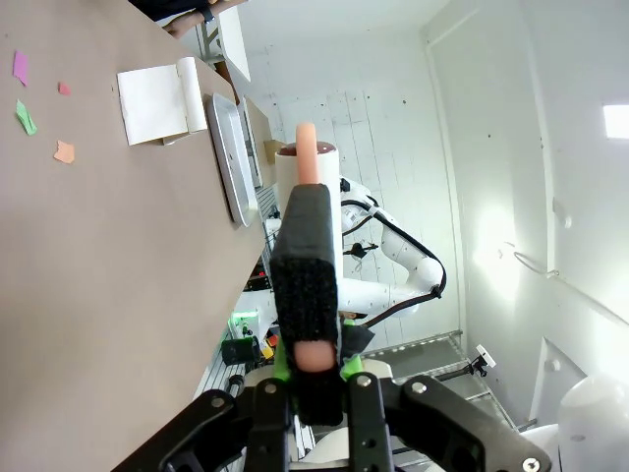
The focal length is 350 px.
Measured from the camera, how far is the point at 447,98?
3.842 meters

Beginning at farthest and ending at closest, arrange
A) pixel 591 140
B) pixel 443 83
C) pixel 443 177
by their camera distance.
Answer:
pixel 443 177
pixel 443 83
pixel 591 140

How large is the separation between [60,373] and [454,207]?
4.581 meters

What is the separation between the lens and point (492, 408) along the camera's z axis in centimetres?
327.5

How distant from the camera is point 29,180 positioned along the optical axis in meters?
0.216

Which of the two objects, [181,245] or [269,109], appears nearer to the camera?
[181,245]

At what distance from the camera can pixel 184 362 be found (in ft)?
1.500

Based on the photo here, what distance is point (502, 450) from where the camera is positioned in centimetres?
7.8

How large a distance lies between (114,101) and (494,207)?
3.583m

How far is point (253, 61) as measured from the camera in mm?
3942

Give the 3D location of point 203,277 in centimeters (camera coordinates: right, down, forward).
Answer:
(-20.9, 4.2, 60.8)

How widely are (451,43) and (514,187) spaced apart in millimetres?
1839

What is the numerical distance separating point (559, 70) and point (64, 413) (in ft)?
9.190

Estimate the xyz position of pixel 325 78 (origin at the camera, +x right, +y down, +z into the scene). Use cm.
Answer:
(5.9, -217.0, 401.3)

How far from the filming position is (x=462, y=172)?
393.8 cm

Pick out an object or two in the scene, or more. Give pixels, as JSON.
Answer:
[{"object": "white roller", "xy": [307, 162]}]

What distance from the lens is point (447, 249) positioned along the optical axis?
174.54 inches
